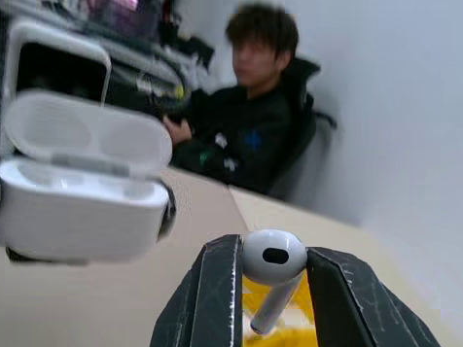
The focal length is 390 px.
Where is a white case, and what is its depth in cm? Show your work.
Position in the image: (82, 201)
Opposite edges: (73, 260), (93, 102)
Size in the image = √((93 - 73)² + (260 - 102)²) = 159 px
Actual size ≈ 5.1 cm
Depth = focal length × actual size / size in the image = 390 × 5.1 / 159 = 12.5 cm
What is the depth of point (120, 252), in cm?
13.0
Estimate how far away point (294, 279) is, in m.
0.11
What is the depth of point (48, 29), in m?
0.18
